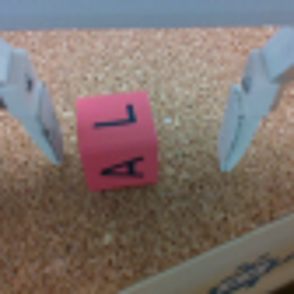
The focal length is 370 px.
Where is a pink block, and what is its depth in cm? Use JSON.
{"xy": [117, 134], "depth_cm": 16.5}
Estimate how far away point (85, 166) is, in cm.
16.9
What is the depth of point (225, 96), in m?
0.227
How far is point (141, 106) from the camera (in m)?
0.174
